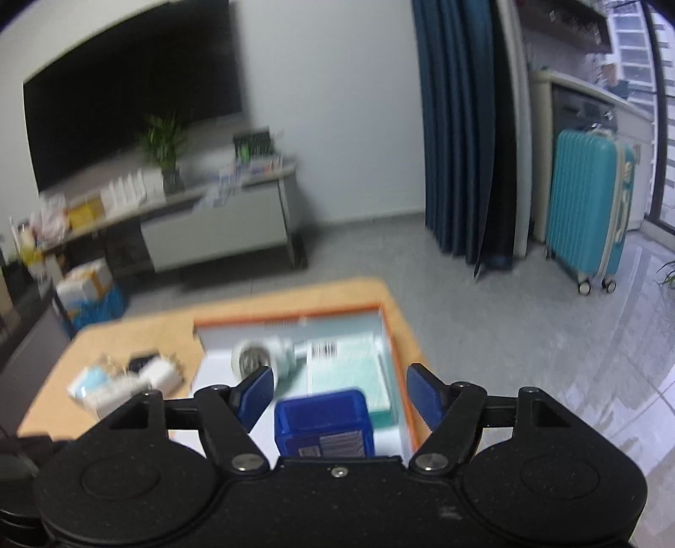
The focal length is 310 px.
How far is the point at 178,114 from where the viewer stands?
120.3cm

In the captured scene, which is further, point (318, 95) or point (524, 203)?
point (318, 95)

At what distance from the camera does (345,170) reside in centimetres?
157.1

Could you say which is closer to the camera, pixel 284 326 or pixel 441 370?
pixel 284 326

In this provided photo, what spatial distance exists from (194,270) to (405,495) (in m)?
1.72

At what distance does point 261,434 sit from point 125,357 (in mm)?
278

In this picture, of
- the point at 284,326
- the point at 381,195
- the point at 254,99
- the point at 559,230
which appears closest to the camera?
the point at 284,326

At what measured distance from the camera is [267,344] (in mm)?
294

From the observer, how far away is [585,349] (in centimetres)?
75.5

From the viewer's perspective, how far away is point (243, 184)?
1.16 m

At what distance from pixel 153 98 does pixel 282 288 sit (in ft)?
3.88

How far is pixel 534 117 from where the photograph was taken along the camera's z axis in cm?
113.6

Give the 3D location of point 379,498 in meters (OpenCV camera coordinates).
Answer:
(0.007, 0.036, 0.047)

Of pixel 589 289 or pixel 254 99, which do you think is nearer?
pixel 589 289

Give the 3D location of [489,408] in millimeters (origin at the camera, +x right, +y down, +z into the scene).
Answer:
(46, 34, 84)

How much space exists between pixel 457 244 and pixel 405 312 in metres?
0.48

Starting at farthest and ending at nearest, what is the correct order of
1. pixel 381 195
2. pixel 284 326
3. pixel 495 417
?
1. pixel 381 195
2. pixel 284 326
3. pixel 495 417

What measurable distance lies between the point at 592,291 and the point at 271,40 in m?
1.87

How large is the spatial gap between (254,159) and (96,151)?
92.9cm

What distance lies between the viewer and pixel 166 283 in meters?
1.48

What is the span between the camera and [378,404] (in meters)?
0.25

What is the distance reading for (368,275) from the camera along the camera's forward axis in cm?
131.5

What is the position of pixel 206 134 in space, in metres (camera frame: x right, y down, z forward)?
(-0.679, -0.827, 1.350)
